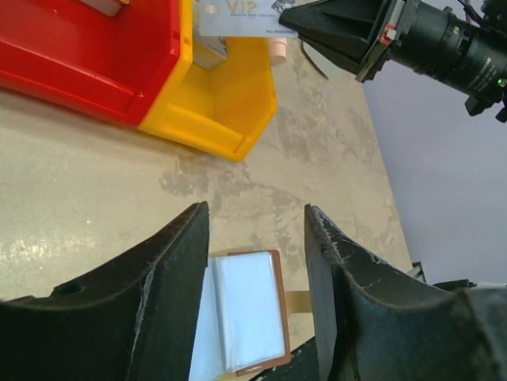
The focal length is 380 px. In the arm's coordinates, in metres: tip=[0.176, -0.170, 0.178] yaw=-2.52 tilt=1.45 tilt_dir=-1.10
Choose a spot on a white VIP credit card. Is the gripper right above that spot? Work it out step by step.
White VIP credit card: at (234, 9)
Where the gripper would land: (52, 274)
Error right in the image ≈ 0.048 m
Error up in the image ≈ 0.219 m
Image right, in the arm's axes = (cos(yaw), sin(yaw)) = (cos(-2.52), sin(-2.52)) = (-0.813, -0.582)
Image up, in the arm's axes = (-sin(yaw), cos(yaw)) = (0.582, -0.813)
Move = error right × image right + error up × image up = 0.048 × (-0.813, -0.582) + 0.219 × (0.582, -0.813) = (0.088, -0.206) m
New position = tip + move = (0.176, -0.170) + (0.088, -0.206) = (0.264, -0.376) m
Length of the move = √(0.088² + (-0.206)²) = 0.224 m
Lined up (within 0.02 m)? 0.224 ≥ 0.02, so no
